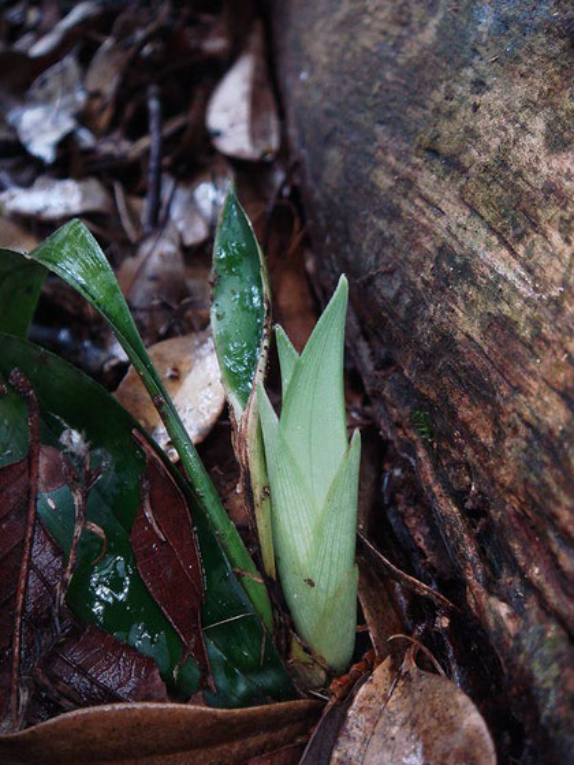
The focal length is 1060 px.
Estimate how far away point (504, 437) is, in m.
0.242
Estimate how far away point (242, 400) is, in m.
0.268
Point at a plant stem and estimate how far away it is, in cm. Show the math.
Location: (207, 492)
Opposite edges: (135, 353), (272, 629)
Apparent size = √((272 − 135)² + (629 − 353)²) = 308 px
Actual size ≈ 7.5 cm
Distance = focal length × actual size / apparent size = 1060 × 7.5 / 308 = 25.8 cm
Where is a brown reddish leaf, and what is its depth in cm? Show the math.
Location: (168, 555)
Opposite edges: (135, 432), (204, 670)
Apparent size = √((204 − 135)² + (670 − 432)²) = 248 px
Actual size ≈ 6.2 cm
Distance = focal length × actual size / apparent size = 1060 × 6.2 / 248 = 26.5 cm
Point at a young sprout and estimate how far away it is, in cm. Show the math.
Location: (316, 487)
Opposite edges: (335, 670), (340, 279)
Apparent size = √((340 − 335)² + (670 − 279)²) = 391 px
Actual size ≈ 9.1 cm
Distance = focal length × actual size / apparent size = 1060 × 9.1 / 391 = 24.7 cm
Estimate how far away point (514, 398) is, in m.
0.241
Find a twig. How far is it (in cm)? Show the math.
Location: (28, 530)
Opposite edges: (14, 727), (28, 380)
Apparent size = √((28 − 14)² + (727 − 380)²) = 347 px
Actual size ≈ 8.9 cm
Distance = focal length × actual size / apparent size = 1060 × 8.9 / 347 = 27.2 cm
